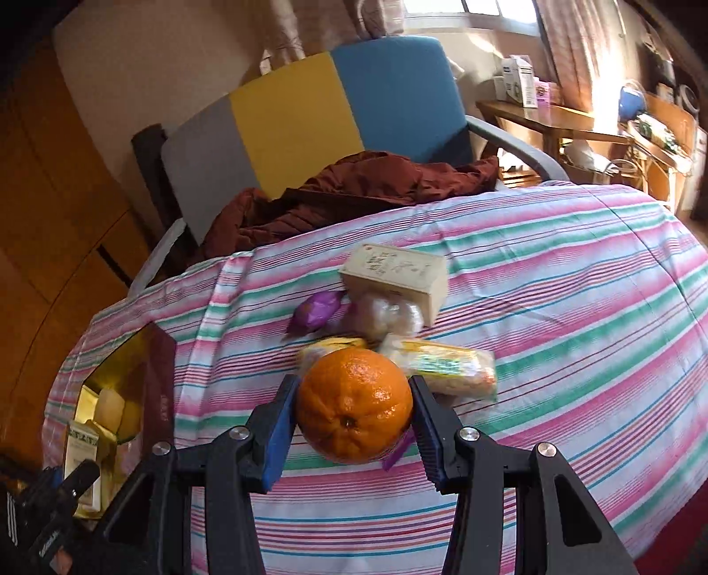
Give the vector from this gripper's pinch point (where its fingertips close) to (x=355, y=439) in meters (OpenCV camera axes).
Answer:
(0.000, 0.007, -0.045)

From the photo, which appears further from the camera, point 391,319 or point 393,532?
point 391,319

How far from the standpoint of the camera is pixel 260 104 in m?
0.67

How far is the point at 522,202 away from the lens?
34.0 centimetres

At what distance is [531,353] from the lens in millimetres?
205

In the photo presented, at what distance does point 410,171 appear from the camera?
1.579ft

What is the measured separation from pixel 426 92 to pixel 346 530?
102.1 cm

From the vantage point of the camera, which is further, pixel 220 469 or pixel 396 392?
pixel 396 392

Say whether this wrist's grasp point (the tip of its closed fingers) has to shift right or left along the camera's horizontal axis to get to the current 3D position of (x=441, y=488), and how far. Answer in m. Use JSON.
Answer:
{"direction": "right", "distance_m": 0.024}

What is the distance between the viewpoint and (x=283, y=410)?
0.09m

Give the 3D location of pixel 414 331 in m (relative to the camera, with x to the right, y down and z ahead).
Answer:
(0.053, 0.019, 0.229)

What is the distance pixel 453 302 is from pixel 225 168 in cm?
92.1

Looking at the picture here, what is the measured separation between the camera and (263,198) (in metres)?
0.56

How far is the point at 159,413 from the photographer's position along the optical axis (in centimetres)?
23.9

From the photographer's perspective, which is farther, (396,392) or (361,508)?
(361,508)

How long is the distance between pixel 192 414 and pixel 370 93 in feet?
3.05

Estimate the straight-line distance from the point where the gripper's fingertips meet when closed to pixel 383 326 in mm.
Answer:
111

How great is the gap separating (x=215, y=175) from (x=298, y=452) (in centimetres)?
97.7

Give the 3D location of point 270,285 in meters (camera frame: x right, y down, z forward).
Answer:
(-0.115, -0.035, 0.368)

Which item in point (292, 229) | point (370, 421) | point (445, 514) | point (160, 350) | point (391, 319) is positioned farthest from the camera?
point (292, 229)

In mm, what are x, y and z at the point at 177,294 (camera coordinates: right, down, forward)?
(-337, -29, 446)

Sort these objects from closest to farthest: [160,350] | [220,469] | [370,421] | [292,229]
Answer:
1. [220,469]
2. [370,421]
3. [160,350]
4. [292,229]

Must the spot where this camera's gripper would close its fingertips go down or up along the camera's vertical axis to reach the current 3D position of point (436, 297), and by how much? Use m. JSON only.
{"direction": "up", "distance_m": 0.048}

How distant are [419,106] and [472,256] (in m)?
0.70

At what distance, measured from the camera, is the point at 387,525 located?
15.0 centimetres

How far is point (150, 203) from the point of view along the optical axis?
1088mm

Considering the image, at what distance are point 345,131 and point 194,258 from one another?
595 millimetres
